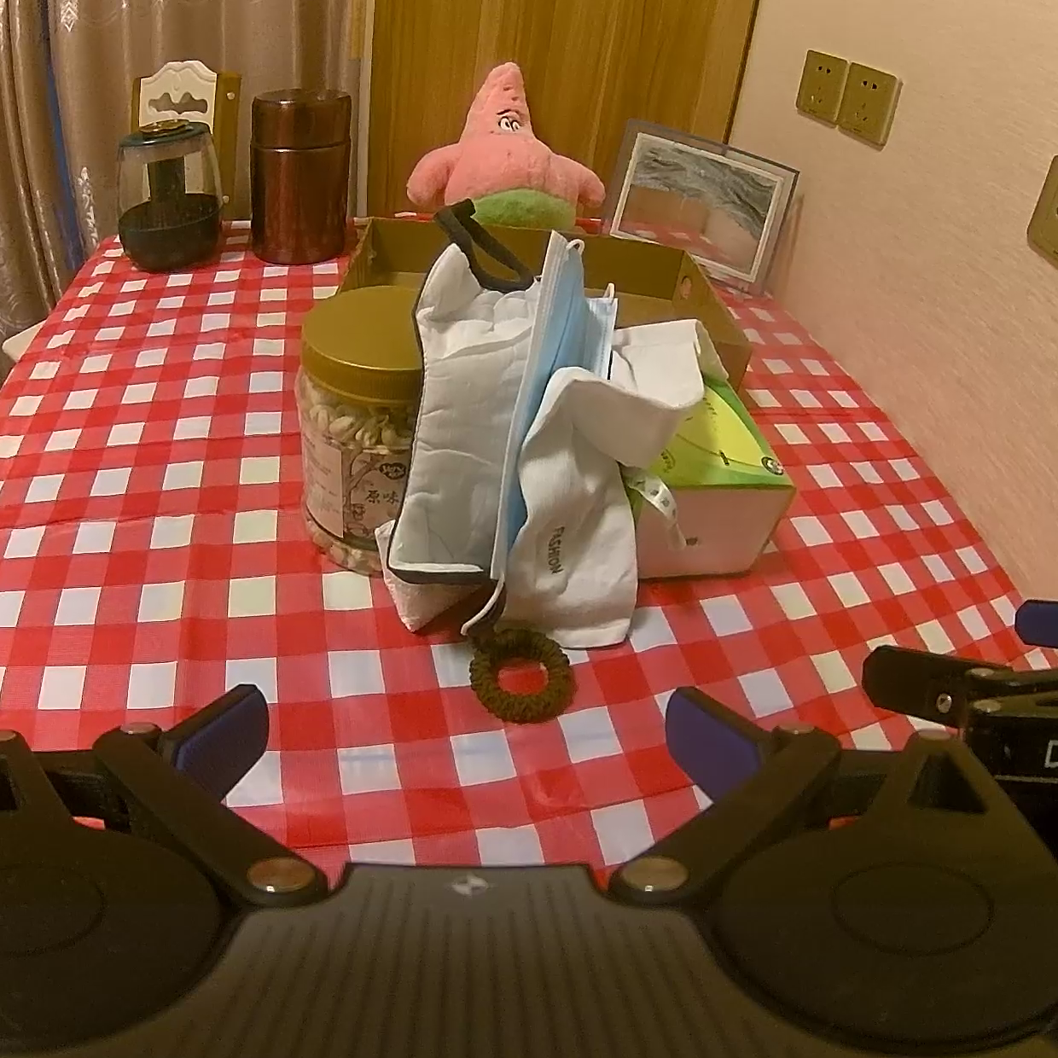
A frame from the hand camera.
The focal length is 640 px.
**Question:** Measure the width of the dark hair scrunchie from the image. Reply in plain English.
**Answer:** I'd estimate 5.3 centimetres.

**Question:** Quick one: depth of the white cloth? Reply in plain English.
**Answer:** 29.0 centimetres.

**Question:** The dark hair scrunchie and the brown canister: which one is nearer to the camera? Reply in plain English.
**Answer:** The dark hair scrunchie sits closer.

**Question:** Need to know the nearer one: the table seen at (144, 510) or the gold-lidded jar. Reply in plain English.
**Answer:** The gold-lidded jar, by the look of it.

